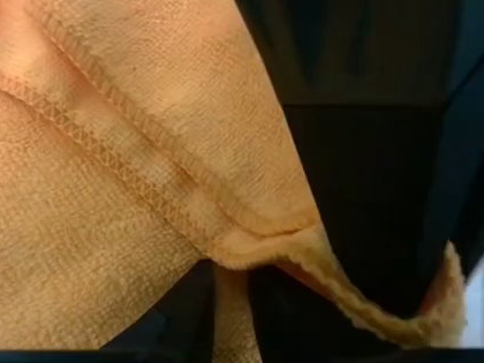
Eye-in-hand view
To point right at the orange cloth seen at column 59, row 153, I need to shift 5.1 centimeters to the left and 3.3 centimeters up.
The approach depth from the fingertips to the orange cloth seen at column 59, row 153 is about 1.4 centimeters.
